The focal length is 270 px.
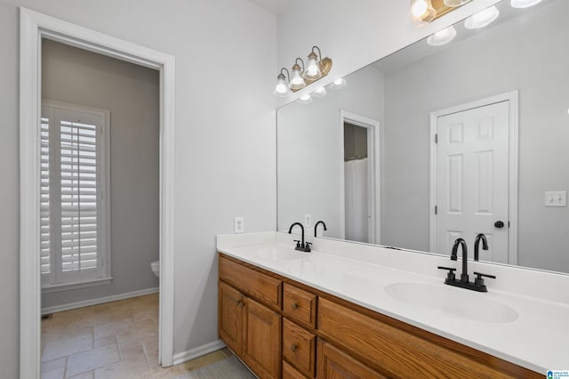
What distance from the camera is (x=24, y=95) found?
1478 mm

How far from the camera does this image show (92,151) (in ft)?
9.77

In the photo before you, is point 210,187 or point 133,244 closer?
point 210,187

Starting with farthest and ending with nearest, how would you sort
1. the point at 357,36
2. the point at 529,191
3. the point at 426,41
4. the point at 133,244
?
the point at 133,244
the point at 357,36
the point at 426,41
the point at 529,191

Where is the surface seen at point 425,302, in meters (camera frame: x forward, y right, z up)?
(1.21, 0.62, -0.50)

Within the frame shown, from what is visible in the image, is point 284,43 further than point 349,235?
Yes

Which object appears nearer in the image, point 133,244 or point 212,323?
point 212,323

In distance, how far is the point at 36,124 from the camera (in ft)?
4.97

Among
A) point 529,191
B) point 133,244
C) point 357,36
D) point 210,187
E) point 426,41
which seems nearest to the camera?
point 529,191

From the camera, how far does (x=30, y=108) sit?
4.91 feet

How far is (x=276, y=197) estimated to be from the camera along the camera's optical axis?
2.46m

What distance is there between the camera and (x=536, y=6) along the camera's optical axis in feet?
3.56

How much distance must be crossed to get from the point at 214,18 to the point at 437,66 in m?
1.68

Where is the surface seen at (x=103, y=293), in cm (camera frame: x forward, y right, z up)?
(304, -202, -115)

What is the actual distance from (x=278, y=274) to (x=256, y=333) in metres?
0.44

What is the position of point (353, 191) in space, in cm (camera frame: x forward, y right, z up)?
(183, 46, -1)

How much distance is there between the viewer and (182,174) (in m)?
1.97

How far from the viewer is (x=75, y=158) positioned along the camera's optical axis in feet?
9.43

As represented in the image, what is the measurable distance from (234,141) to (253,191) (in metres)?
0.44

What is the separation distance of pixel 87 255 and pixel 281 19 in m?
3.10

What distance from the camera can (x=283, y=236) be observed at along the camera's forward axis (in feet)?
7.67

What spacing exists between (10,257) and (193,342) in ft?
4.03

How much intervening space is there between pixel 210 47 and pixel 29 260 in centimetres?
181
